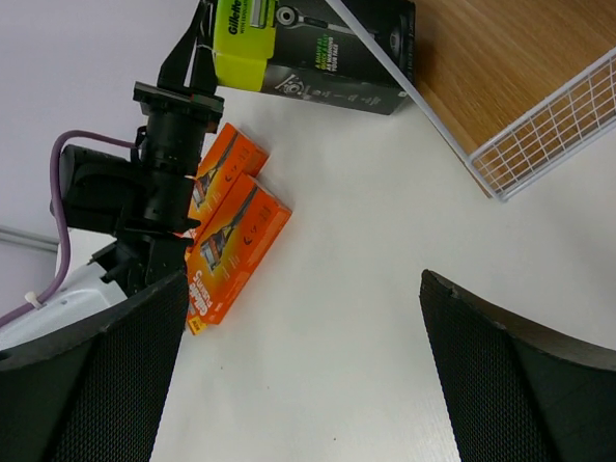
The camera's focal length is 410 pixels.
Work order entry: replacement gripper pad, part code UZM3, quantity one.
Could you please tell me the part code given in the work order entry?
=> The part code given is UZM3.
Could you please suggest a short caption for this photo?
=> Robot arm near boxed goods and a shelf
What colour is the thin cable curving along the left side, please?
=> Dull purple
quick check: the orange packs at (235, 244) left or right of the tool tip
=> Left.
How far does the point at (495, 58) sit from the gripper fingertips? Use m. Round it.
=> 0.32 m.
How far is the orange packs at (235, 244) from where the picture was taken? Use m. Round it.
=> 0.50 m.
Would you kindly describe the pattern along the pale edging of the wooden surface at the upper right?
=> It has a grid-like mesh pattern of thin bars.
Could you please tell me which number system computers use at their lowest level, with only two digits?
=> Binary
